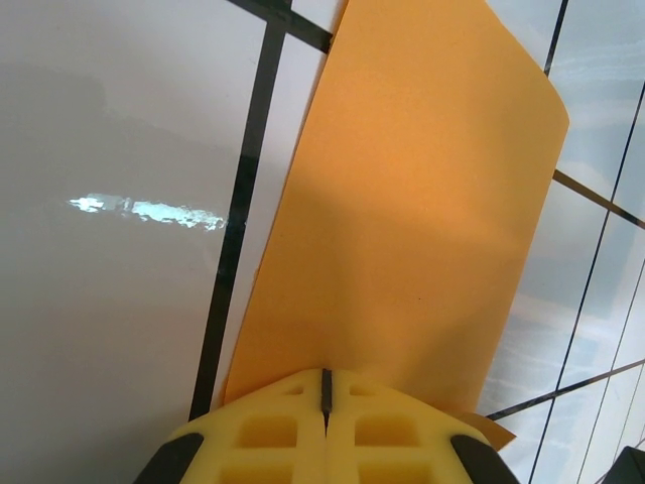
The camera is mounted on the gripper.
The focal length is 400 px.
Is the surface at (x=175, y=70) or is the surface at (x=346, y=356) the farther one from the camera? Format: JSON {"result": "surface at (x=346, y=356)"}
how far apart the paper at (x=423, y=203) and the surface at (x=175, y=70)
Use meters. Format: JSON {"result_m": 0.07}
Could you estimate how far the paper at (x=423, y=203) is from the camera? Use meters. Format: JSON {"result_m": 0.10}
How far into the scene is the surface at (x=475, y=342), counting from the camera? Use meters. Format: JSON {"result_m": 0.14}
